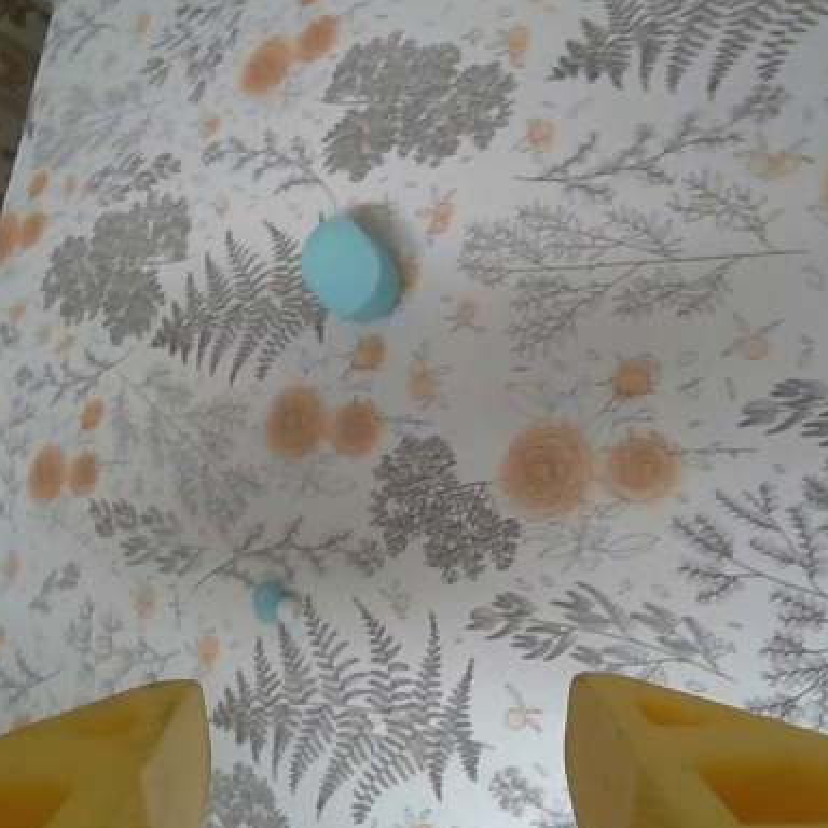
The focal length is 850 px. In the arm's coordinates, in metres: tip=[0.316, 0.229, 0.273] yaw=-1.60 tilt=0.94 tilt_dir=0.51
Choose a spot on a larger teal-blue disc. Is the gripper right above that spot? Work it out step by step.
Larger teal-blue disc: pixel (354, 266)
Going straight down, the gripper lands at: (802, 682)
Gap right in the image ≈ -0.168 m
Gap up in the image ≈ 0.200 m
Image right, in the arm's axes = (cos(yaw), sin(yaw)) = (cos(-1.60), sin(-1.60)) = (-0.029, -1.000)
Image up, in the arm's axes = (-sin(yaw), cos(yaw)) = (1.000, -0.029)
Move = gap right * image right + gap up * image up = -0.168 * (-0.029, -1.000) + 0.200 * (1.000, -0.029) = (0.205, 0.162) m
Goal = tip + move = (0.316, 0.229) + (0.205, 0.162) = (0.521, 0.391) m
Length of the move = sqrt(0.205^2 + 0.162^2) = 0.261 m
Lined up (within 0.02 m)? 0.261 >= 0.02, so no
